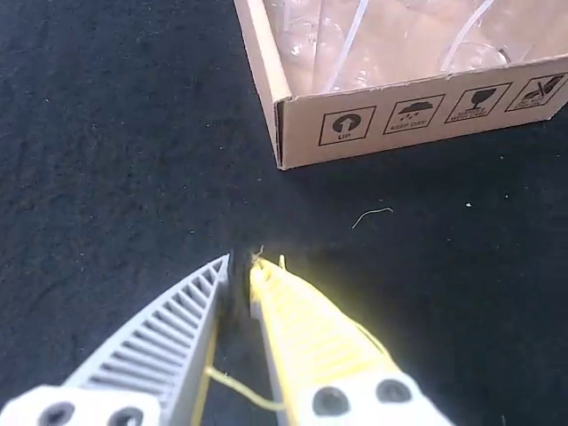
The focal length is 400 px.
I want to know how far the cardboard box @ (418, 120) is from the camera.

Roughly 19.0 centimeters

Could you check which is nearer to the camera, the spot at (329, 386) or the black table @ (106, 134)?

The spot at (329, 386)

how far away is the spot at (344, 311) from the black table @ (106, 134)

Roughly 16.1 centimeters

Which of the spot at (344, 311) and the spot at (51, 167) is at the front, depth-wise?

The spot at (344, 311)

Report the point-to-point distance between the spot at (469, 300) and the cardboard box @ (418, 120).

Roughly 8.4 centimeters

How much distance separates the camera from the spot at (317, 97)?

Roughly 16.6 centimeters

